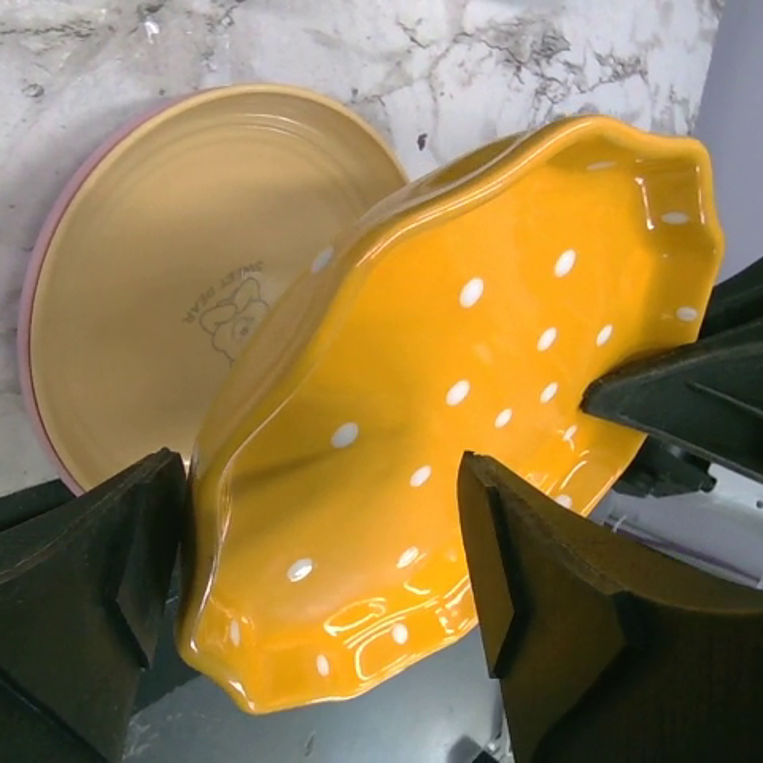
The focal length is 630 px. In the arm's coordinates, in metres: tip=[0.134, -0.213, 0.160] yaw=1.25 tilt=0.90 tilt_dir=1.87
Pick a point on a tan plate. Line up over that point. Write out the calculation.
Tan plate: at (207, 207)
Going straight down, the gripper lands at: (300, 457)
Gap right in the image: about 0.062 m (measured in the arm's xy plane; from this camera angle, the point appears left of the landing spot)
Gap up in the image: about 0.045 m
Image right, in the arm's axes = (cos(yaw), sin(yaw)) = (cos(1.25), sin(1.25)) = (0.315, 0.949)
Image up, in the arm's axes = (-sin(yaw), cos(yaw)) = (-0.949, 0.315)
Move = gap right * image right + gap up * image up = 0.062 * (0.315, 0.949) + 0.045 * (-0.949, 0.315) = (-0.023, 0.073) m
Target = tip + move = (0.134, -0.213) + (-0.023, 0.073) = (0.111, -0.140) m
Distance to move = sqrt((-0.023)^2 + 0.073^2) = 0.077 m
Lined up before the move (within 0.02 m)? 0.077 >= 0.02, so no
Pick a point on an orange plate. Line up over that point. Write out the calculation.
Orange plate: at (553, 258)
Going straight down, the gripper lands at: (300, 457)
Gap right in the image: about 0.077 m
Gap up in the image: about 0.042 m
Image right, in the arm's axes = (cos(yaw), sin(yaw)) = (cos(1.25), sin(1.25)) = (0.315, 0.949)
Image up, in the arm's axes = (-sin(yaw), cos(yaw)) = (-0.949, 0.315)
Move = gap right * image right + gap up * image up = 0.077 * (0.315, 0.949) + 0.042 * (-0.949, 0.315) = (-0.016, 0.086) m
Target = tip + move = (0.134, -0.213) + (-0.016, 0.086) = (0.118, -0.127) m
Distance to move = sqrt((-0.016)^2 + 0.086^2) = 0.087 m
Lined up before the move (within 0.02 m)? 0.087 >= 0.02, so no
